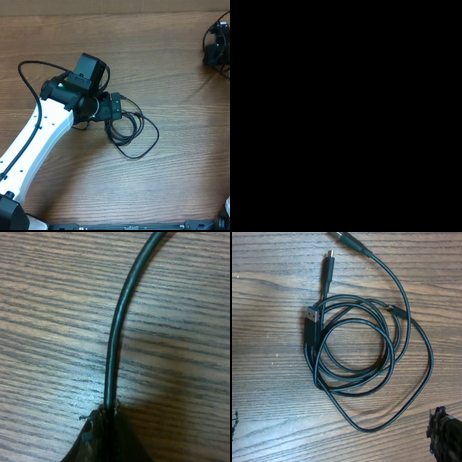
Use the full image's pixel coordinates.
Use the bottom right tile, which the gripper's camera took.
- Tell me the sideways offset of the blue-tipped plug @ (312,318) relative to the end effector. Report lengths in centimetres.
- Left by 2.0 cm
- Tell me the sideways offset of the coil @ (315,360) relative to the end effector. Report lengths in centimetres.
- Left by 1.8 cm
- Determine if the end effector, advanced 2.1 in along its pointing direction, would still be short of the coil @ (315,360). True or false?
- True
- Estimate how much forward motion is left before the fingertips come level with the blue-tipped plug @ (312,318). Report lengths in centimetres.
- 12.3 cm
